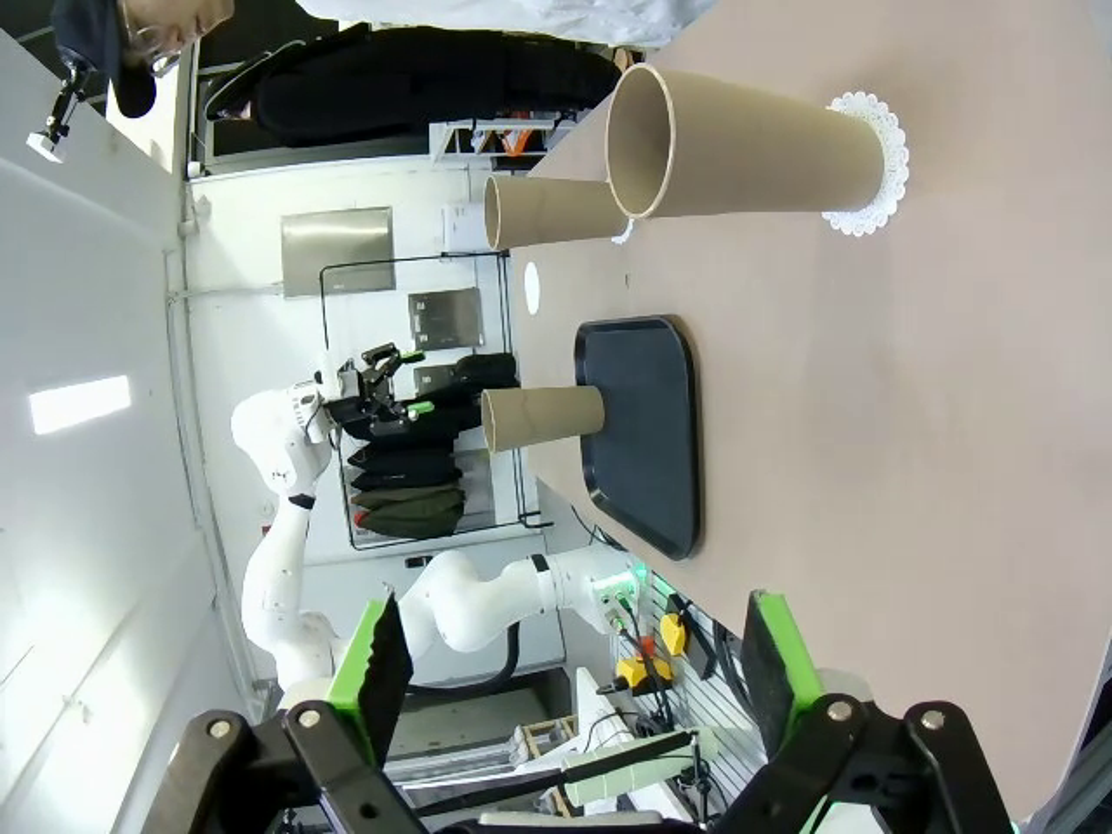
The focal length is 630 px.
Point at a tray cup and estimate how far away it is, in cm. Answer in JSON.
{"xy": [542, 419], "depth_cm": 82.2}
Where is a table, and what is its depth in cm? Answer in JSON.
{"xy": [939, 433], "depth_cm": 32.7}
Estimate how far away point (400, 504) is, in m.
4.191
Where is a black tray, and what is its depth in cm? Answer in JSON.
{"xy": [642, 433], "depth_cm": 74.4}
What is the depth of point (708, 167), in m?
0.290
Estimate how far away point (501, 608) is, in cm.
112.4
